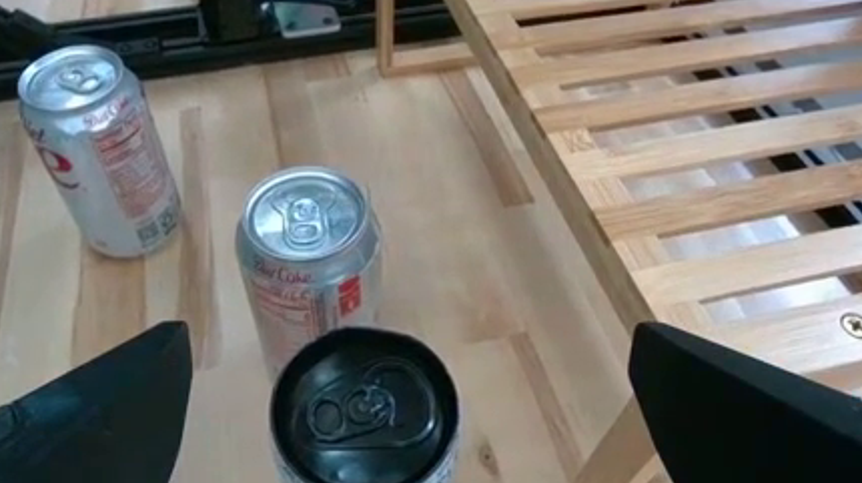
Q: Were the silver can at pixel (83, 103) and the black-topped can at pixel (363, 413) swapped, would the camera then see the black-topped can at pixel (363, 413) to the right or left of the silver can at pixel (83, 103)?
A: left
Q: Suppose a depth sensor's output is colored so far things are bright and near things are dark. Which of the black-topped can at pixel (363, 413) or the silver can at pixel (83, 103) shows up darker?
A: the black-topped can
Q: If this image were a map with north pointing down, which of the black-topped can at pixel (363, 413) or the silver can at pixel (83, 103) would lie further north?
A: the black-topped can
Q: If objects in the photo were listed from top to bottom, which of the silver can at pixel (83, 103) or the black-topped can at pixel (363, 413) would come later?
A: the black-topped can
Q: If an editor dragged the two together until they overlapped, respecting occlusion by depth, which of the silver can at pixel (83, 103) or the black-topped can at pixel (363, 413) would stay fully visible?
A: the black-topped can
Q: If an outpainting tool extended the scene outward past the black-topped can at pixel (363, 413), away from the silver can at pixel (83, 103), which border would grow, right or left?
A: right
